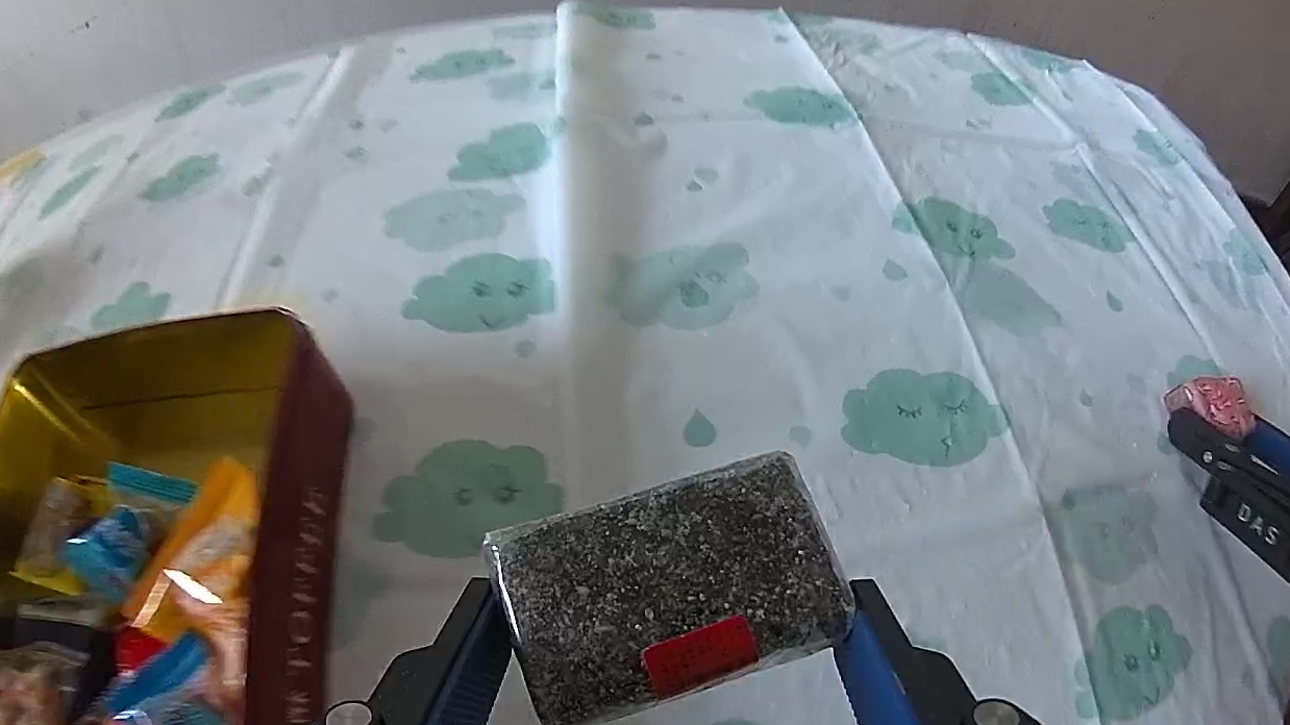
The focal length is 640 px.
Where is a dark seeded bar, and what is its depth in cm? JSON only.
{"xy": [727, 545], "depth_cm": 10.5}
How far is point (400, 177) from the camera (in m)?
0.292
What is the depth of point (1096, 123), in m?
0.382
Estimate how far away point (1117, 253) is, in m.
0.300
